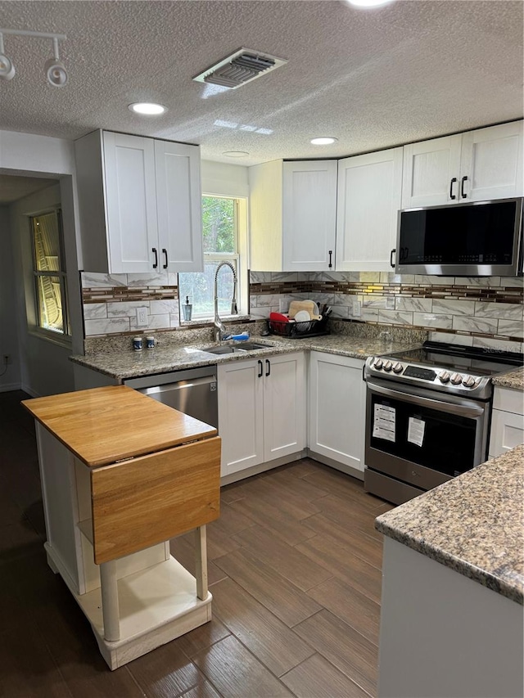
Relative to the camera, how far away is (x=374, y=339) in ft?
12.8

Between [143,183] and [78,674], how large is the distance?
2.62m

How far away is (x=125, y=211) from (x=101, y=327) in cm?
84

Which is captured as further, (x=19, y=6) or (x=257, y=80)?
(x=257, y=80)

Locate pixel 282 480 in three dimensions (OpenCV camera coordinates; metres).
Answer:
(0.15, 0.94, 3.50)

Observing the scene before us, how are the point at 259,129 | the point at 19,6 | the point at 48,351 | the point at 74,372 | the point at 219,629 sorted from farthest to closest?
the point at 48,351, the point at 74,372, the point at 259,129, the point at 219,629, the point at 19,6

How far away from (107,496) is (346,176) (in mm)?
2921

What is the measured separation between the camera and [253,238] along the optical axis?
13.4 ft

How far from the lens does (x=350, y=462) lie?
3.46 m

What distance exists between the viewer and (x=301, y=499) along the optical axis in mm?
3209

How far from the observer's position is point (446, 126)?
2820mm

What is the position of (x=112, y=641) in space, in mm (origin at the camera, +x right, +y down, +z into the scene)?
(-578, 1133, 1894)

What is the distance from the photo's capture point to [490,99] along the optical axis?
2.35m

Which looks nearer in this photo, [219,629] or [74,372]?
[219,629]

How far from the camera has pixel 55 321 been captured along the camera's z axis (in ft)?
15.7

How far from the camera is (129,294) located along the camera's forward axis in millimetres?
3525

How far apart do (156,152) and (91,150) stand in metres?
0.40

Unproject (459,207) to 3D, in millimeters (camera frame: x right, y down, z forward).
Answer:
(1157, -829, 2865)

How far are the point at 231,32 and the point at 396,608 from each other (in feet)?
5.86

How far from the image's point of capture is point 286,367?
357cm

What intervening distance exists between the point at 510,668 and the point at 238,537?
1.98 m

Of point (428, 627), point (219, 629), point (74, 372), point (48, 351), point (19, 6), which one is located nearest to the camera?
point (428, 627)

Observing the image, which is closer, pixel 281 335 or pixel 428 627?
pixel 428 627
